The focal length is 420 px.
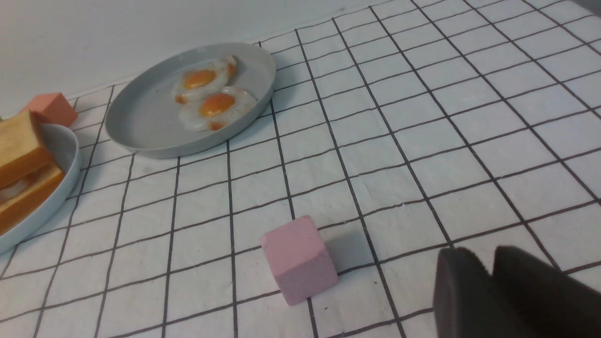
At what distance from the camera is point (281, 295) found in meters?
0.272

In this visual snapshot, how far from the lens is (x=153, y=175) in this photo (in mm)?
392

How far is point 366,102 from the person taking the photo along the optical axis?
0.393 meters

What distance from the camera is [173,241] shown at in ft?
1.075

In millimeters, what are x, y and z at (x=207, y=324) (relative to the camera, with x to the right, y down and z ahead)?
(-64, 93, 271)

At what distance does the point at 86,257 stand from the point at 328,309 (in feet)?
0.668

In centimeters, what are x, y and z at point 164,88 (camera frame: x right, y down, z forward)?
(-16.8, -10.2, 49.6)

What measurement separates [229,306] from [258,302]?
0.066 feet

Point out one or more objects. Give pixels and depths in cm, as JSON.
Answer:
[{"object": "pink cube", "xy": [298, 258], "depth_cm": 24.4}]

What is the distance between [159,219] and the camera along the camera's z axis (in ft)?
1.143

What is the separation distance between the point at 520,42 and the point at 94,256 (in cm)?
41.7

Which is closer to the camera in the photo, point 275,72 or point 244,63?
point 275,72

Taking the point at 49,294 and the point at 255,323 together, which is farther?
the point at 49,294

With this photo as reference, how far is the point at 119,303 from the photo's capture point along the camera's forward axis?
29.8 cm

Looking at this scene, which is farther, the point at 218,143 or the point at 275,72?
the point at 275,72

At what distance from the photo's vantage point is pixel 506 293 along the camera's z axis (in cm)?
9.8

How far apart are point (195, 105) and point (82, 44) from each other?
0.648 feet

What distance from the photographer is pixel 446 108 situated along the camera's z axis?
1.183ft
